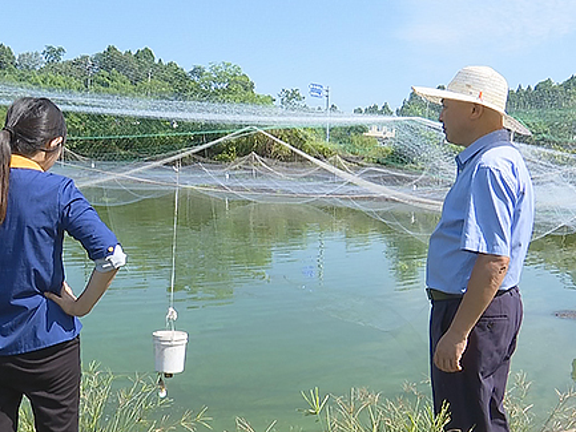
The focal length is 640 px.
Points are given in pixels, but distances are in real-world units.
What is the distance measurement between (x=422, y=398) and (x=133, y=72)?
5062mm

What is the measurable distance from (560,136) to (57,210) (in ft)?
22.3

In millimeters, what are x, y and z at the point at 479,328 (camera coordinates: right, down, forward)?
(522, 309, 1773)

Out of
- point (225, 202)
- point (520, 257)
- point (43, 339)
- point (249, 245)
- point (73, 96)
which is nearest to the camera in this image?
point (43, 339)

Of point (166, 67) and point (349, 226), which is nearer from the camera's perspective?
point (166, 67)

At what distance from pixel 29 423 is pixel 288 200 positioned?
52.6 ft

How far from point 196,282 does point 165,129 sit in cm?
242

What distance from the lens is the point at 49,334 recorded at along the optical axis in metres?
1.51

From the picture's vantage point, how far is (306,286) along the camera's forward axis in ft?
23.5

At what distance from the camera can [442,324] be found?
72.8 inches

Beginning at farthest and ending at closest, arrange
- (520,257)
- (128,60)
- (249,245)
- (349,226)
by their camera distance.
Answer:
(349,226)
(249,245)
(128,60)
(520,257)

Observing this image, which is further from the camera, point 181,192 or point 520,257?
point 181,192

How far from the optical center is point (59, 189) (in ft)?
4.81

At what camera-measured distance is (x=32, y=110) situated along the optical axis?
60.0 inches

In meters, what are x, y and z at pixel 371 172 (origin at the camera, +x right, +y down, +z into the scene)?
(2.01, -1.06, 15.55)

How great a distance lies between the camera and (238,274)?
25.2ft

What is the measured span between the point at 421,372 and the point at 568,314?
9.10ft

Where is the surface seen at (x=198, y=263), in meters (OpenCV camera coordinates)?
(-1.16, 0.62, 8.26)

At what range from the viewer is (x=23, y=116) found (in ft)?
4.96

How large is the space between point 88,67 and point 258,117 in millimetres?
1923

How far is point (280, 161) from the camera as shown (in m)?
19.9

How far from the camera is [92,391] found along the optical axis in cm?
238

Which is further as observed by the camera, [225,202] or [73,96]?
[225,202]
